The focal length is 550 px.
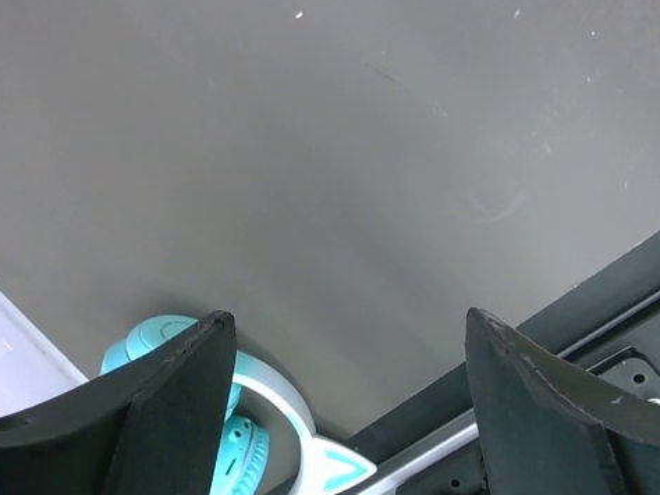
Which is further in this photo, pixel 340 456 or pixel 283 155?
pixel 340 456

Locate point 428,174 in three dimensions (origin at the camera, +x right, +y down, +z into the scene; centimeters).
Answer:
(5.8, -4.3, 32.1)

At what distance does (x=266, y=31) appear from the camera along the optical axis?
31.9cm

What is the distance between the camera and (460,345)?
349 mm

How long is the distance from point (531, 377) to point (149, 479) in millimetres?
68

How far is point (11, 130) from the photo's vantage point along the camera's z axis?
38.5 cm

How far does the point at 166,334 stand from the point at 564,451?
0.302 m

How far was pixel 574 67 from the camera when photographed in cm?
28.4

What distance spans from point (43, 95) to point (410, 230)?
0.261 metres

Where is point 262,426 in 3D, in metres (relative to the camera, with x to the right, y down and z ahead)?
(-0.050, 0.132, 0.399)

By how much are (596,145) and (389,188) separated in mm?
118

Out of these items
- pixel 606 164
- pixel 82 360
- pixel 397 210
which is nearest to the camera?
pixel 606 164

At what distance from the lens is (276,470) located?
41.2 cm

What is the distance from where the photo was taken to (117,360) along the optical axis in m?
0.339

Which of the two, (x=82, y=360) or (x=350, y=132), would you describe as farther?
(x=82, y=360)

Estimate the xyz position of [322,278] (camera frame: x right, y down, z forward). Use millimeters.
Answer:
(-5, 21, 359)

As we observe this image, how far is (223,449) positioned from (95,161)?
21.2cm

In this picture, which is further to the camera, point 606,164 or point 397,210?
point 397,210

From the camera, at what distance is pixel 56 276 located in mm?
414

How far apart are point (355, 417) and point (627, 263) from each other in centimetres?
20.5

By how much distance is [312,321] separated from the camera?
370 millimetres

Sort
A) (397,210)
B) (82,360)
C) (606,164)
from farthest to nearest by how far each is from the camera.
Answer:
(82,360) > (397,210) > (606,164)

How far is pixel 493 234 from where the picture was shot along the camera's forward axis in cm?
32.2
